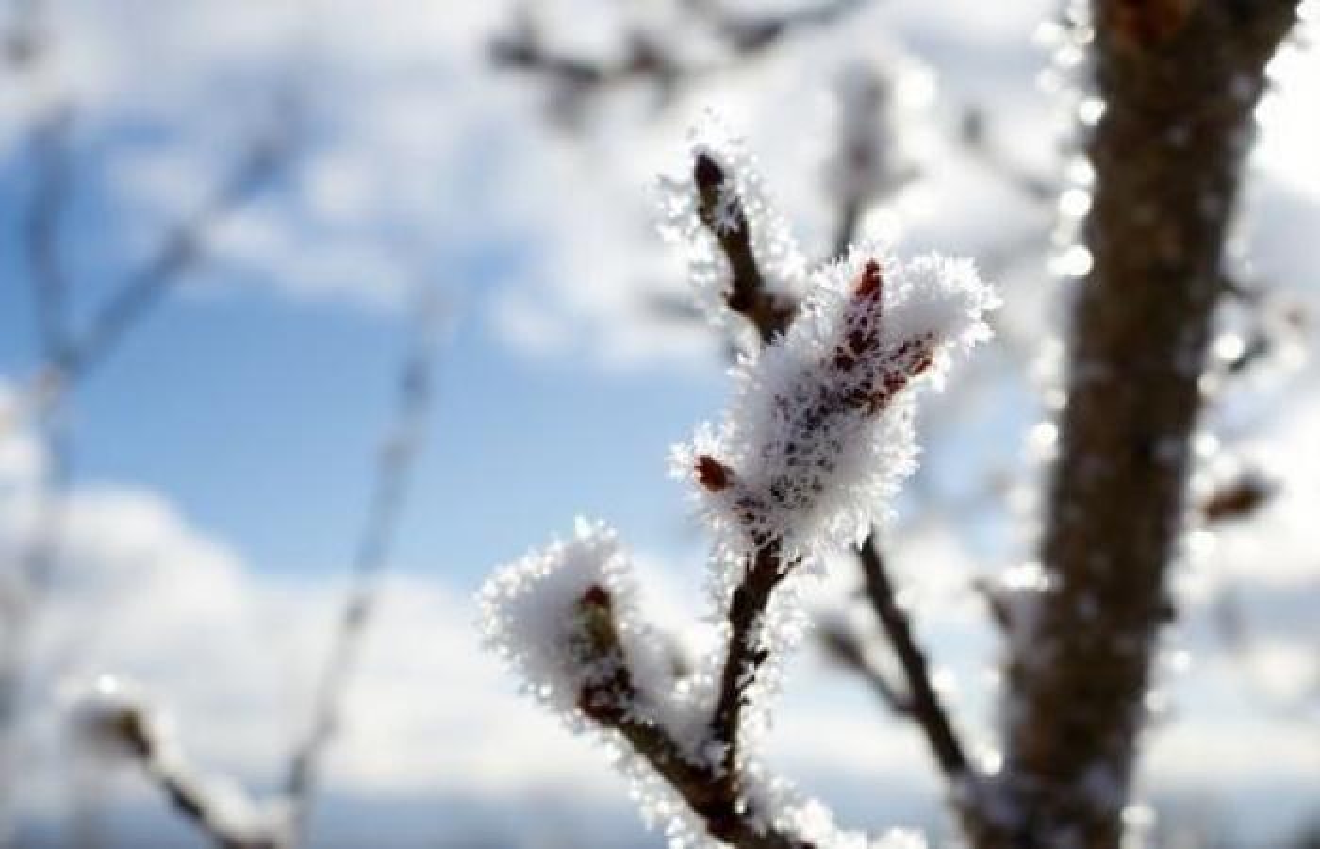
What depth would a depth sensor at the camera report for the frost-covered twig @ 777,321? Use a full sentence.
The range from the camera to the frost-covered twig @ 777,321 is 0.215 m.
